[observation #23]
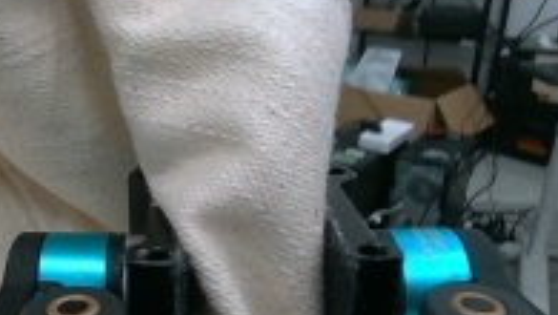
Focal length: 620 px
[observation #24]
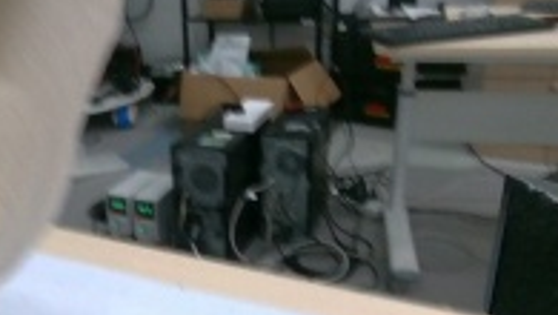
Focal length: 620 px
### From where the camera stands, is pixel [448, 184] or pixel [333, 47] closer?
pixel [448, 184]

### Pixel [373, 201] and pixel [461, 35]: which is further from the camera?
pixel [373, 201]

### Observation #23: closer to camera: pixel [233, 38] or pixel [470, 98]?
pixel [233, 38]

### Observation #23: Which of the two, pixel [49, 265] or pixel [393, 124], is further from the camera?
pixel [393, 124]

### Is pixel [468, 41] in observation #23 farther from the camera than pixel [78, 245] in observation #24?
yes

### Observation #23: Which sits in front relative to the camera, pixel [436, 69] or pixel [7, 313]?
pixel [7, 313]

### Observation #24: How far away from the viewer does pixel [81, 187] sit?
7.6 feet

